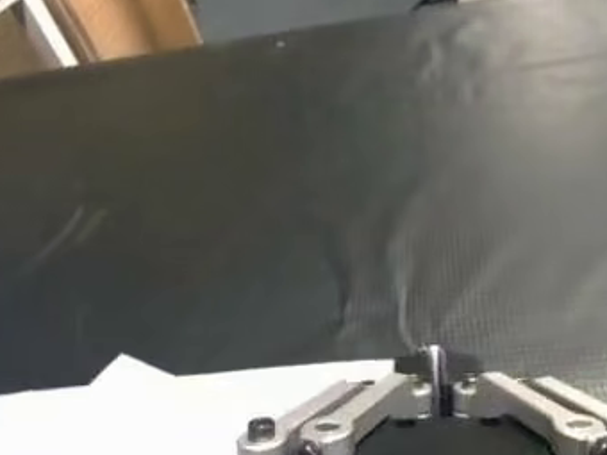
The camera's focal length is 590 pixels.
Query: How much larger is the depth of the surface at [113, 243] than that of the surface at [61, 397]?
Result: approximately 8.5 centimeters
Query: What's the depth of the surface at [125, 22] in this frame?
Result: approximately 236.6 centimeters
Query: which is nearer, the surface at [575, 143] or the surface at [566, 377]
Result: the surface at [566, 377]
